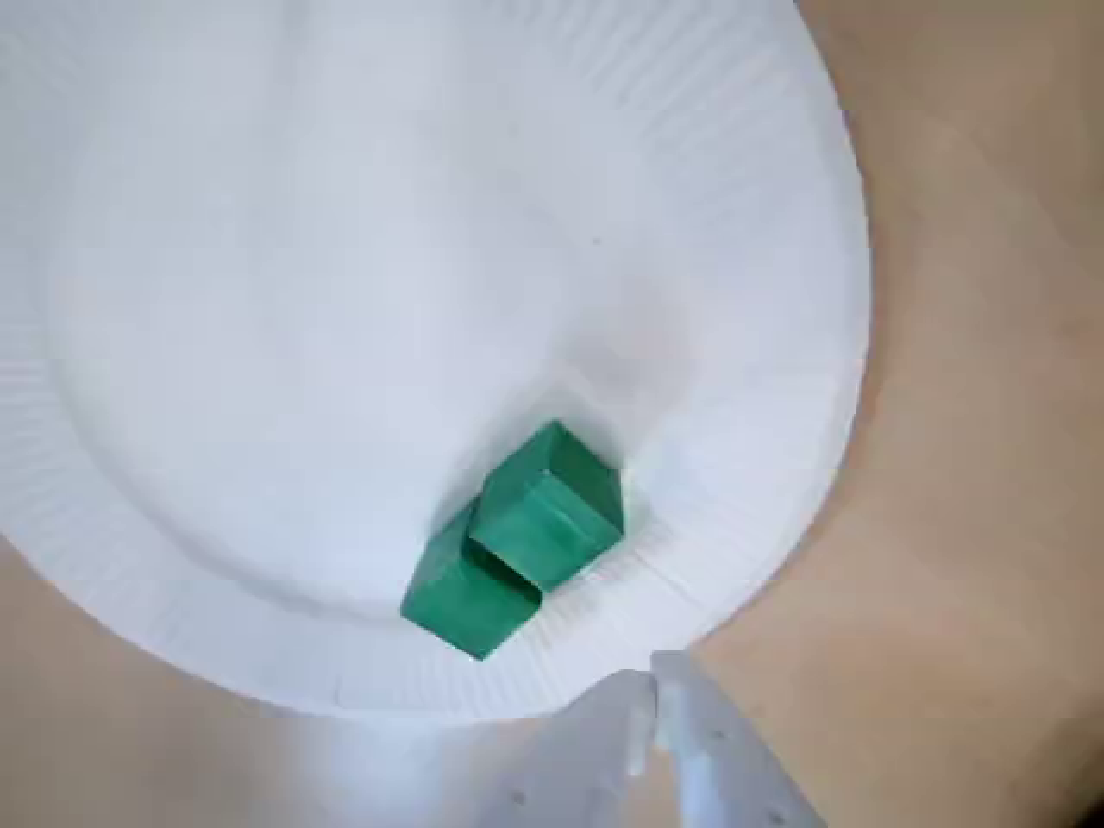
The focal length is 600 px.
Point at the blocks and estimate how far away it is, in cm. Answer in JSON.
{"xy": [466, 595], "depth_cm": 13.8}
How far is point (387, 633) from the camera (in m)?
0.18
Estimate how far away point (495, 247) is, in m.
0.12
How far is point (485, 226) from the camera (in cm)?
12.2
